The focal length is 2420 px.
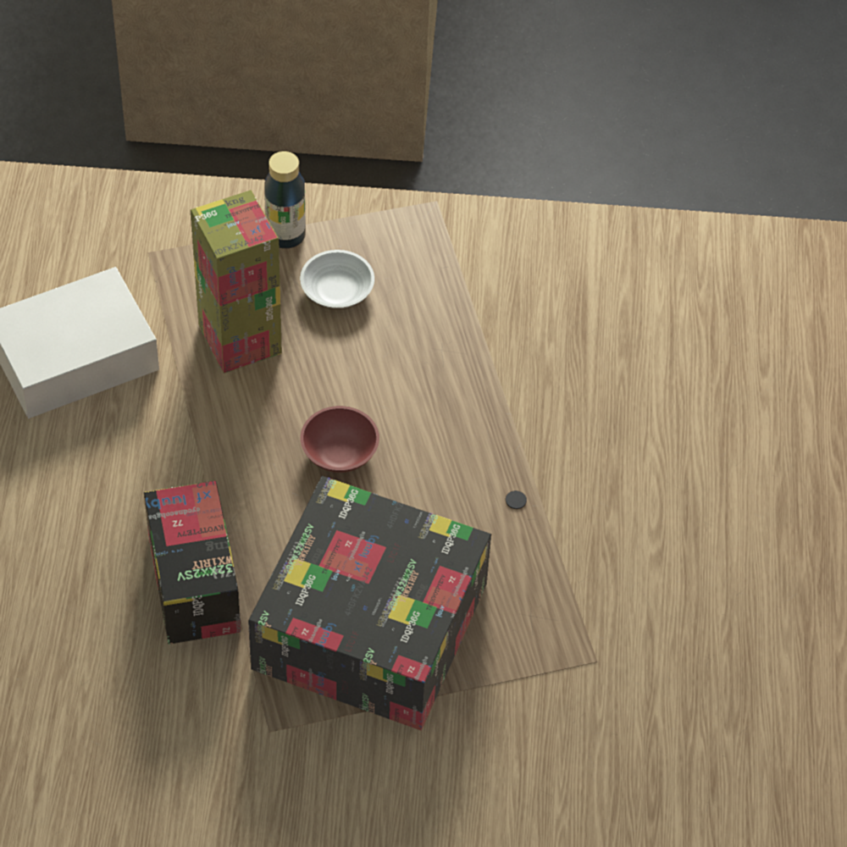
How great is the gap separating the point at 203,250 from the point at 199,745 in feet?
1.59

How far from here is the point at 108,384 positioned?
2437mm

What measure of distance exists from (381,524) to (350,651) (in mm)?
140

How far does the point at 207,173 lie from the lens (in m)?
3.69

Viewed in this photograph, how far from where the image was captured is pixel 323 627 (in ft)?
7.16

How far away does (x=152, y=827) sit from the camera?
85.01 inches

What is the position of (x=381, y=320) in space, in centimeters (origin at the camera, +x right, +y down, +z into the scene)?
(-4.3, -10.7, 250.5)

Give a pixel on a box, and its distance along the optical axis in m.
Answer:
(237, 280), 2.351 m

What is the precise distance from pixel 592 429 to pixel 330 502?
31.5 centimetres

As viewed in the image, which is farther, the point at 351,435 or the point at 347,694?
the point at 351,435

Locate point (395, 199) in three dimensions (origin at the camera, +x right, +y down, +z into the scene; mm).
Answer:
(-31, -241, 2604)

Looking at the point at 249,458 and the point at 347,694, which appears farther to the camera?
the point at 249,458

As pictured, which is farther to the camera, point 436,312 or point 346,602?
point 436,312

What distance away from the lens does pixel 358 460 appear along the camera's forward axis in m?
2.39

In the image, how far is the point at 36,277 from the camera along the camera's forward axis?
2.53 meters

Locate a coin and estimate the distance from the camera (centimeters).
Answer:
[516,500], 237.5 centimeters

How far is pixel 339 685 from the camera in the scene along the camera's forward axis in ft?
7.27

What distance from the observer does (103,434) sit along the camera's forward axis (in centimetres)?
241.0

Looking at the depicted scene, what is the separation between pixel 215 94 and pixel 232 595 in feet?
5.07
